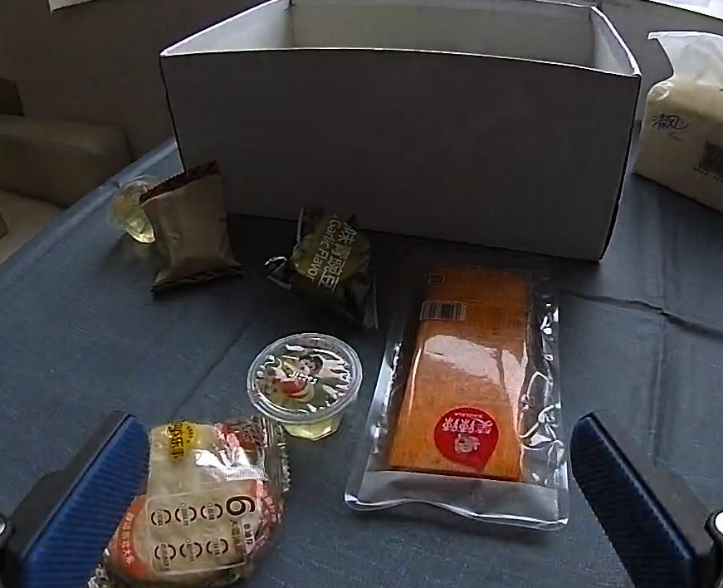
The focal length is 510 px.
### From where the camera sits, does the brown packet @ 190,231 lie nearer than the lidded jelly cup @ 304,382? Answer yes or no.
No

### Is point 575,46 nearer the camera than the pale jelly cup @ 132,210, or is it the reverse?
pale jelly cup @ 132,210

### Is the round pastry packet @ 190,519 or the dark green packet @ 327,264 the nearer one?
round pastry packet

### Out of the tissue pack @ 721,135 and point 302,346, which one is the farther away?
tissue pack @ 721,135

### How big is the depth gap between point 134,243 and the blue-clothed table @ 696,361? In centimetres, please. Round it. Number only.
11

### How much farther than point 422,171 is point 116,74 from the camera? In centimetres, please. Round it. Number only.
47

